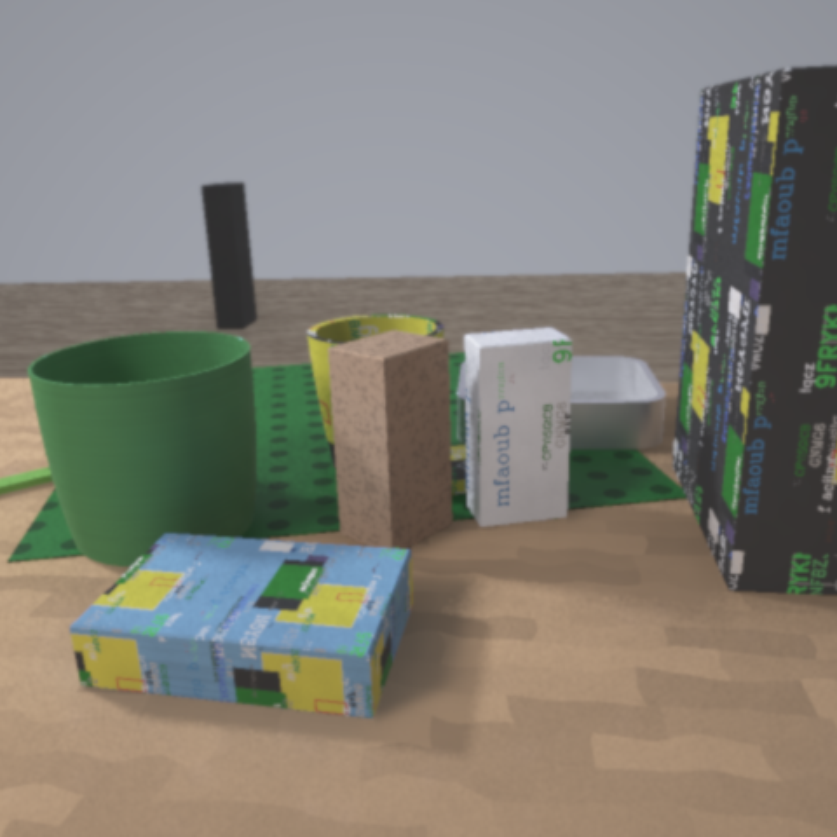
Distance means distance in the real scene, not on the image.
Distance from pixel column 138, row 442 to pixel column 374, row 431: 91 mm
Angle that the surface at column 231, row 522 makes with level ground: 81°
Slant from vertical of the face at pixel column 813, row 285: 0°
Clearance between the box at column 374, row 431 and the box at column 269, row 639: 33 mm
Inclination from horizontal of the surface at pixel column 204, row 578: 0°
